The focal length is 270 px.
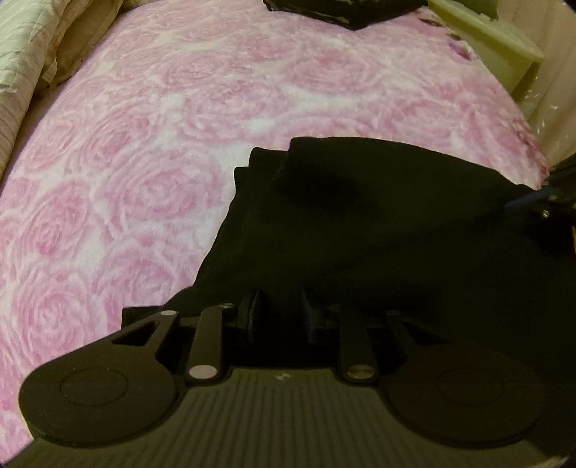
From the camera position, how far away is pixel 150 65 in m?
0.319

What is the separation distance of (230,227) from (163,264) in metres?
0.071

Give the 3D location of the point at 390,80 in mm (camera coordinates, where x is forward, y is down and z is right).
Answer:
(275, -188, 126)

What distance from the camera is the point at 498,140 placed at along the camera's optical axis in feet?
0.766

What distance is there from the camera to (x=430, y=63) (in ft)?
0.969

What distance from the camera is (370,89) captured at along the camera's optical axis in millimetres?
267

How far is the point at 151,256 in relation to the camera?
0.202 m

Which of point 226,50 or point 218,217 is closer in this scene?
point 218,217

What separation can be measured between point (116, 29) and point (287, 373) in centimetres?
80.9

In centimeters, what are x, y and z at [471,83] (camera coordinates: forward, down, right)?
(28.1, -21.9, 26.9)

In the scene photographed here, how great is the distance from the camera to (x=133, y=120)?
0.265 metres

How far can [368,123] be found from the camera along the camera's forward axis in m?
0.244

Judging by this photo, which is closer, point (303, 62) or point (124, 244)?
point (124, 244)

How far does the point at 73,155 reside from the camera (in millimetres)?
249

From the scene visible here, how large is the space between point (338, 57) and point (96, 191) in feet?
1.096

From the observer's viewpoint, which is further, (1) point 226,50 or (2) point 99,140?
(1) point 226,50

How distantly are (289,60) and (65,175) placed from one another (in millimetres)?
315

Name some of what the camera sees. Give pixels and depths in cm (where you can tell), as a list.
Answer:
- pink rose blanket (143, 161): 23.9 cm
- black garment (378, 230)
